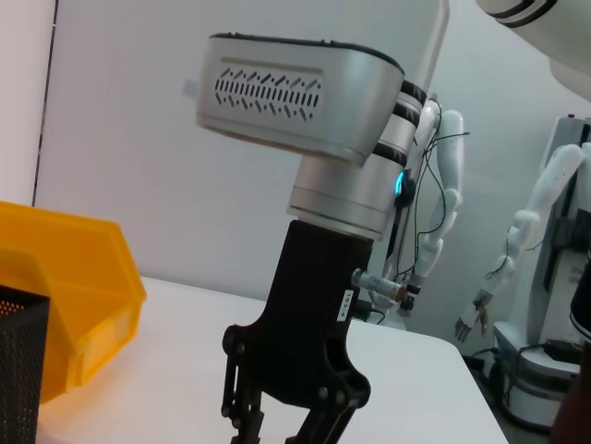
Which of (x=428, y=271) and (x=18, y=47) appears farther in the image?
(x=428, y=271)

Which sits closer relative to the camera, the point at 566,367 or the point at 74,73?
the point at 74,73

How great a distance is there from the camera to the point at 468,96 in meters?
2.71

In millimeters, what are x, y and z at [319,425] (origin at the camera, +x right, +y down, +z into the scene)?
(15, 98, 276)

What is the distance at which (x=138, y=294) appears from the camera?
1.613ft

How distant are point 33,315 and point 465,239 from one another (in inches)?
107.27

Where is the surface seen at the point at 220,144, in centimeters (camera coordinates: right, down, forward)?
(-9.3, -10.7, 75.5)

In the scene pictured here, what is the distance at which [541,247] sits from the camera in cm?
253.7

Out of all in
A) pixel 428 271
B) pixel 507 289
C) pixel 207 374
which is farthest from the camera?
pixel 507 289

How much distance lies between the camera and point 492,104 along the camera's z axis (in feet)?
8.91

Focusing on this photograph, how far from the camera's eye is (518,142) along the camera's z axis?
2741 millimetres

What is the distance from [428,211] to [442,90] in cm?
68.2

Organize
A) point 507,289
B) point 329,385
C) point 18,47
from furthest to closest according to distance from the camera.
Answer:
point 507,289 > point 18,47 > point 329,385

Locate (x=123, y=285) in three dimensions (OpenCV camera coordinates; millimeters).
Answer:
(-145, 53, 493)

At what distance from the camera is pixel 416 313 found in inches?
114.40

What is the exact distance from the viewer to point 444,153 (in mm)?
2255

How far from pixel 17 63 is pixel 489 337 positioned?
8.828ft

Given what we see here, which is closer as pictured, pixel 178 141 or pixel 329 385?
pixel 329 385

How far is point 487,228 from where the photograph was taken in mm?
2815

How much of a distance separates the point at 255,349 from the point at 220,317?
38.3 cm

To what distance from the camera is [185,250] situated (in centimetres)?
77.8

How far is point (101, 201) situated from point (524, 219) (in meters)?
2.00
